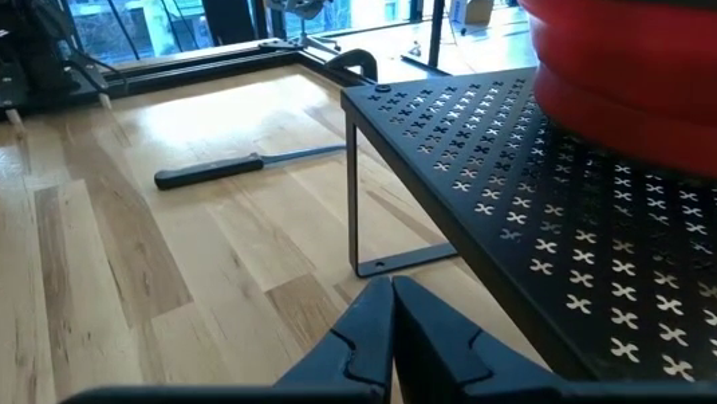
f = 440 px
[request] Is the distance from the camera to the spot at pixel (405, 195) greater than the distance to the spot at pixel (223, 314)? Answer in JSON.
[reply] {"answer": true}
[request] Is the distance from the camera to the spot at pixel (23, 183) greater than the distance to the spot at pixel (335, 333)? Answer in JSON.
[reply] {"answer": true}
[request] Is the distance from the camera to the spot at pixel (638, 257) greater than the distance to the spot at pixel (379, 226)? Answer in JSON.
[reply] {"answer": false}
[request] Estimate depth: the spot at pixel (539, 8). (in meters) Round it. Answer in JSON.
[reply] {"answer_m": 0.17}
